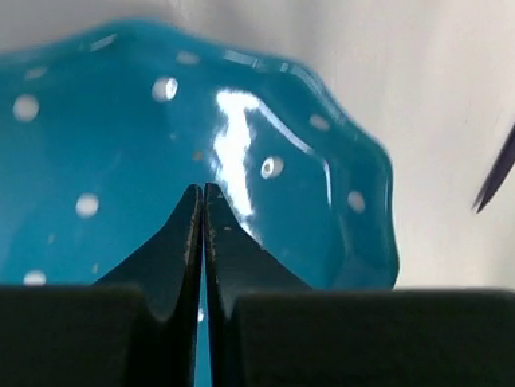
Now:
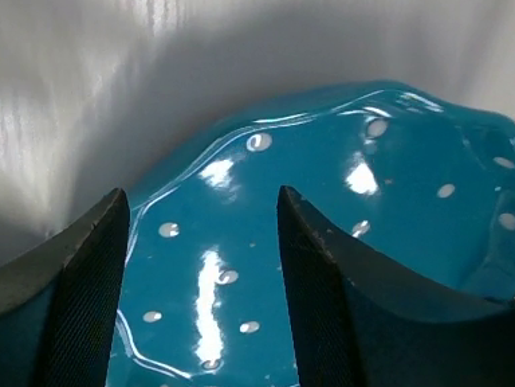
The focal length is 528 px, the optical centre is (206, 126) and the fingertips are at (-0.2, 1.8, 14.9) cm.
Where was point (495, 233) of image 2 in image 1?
[346, 220]
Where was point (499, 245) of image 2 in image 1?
[356, 235]
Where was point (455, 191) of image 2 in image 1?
[282, 168]
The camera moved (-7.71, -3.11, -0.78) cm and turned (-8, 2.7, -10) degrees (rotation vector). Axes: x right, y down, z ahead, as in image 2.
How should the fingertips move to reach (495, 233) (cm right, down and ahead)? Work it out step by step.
In image 1: (346, 220)
Lens distortion: small
Without the rotation = (346, 220) rotated by (8, -2.7, 10) degrees = (306, 165)
Parallax in x = 306 − 495 = -189 px
Pixels from centre = 306 − 206 = 100 px
Depth = (focal length × move right − pixels from centre × move ahead) / parallax = (528 × (-7.71) − 100 × (-0.78)) / (-189) = (-4070.88 − (-78)) / (-189) = -3992.88 / (-189) = 21.1 cm
Right of the camera ≈ 11.7 cm
Down from the camera ≈ 4.3 cm
From the fingertips = (right, down, depth) − fingertips = (11.7, 4.3, 21.1) − (-0.2, 1.8, 14.9) = (11.9, 2.5, 6.2) cm
Between the fingers? no
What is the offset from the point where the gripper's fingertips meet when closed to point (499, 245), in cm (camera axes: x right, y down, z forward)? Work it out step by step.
In image 1: (356, 235)
Lens distortion: small
Without the rotation = (356, 235) rotated by (8, -2.7, 10) degrees = (313, 181)
Parallax in x = 313 − 499 = -186 px
Pixels from centre = 313 − 206 = 107 px
Depth = (focal length × move right − pixels from centre × move ahead) / parallax = (528 × (-7.71) − 107 × (-0.78)) / (-186) = (-4070.88 − (-83.46)) / (-186) = -3987.42 / (-186) = 21.4 cm
Right of the camera ≈ 12.0 cm
Down from the camera ≈ 4.9 cm
From the fingertips = (right, down, depth) − fingertips = (12.0, 4.9, 21.4) − (-0.2, 1.8, 14.9) = (12.2, 3.1, 6.5) cm
Between the fingers? no
